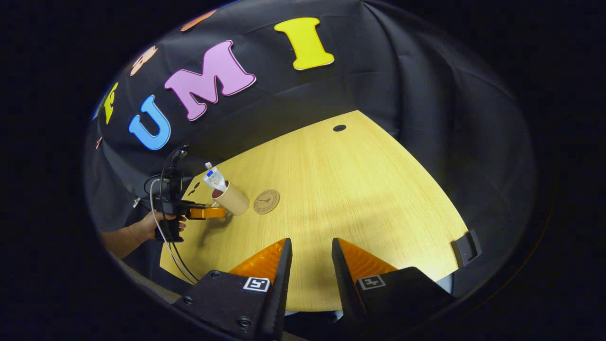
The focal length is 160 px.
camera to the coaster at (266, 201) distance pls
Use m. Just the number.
0.43
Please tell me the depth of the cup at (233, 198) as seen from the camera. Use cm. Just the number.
41
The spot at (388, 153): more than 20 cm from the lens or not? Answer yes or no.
yes
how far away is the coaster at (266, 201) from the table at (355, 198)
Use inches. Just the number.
10
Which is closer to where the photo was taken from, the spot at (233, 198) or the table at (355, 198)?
table at (355, 198)
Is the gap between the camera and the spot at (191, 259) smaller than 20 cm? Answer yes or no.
no
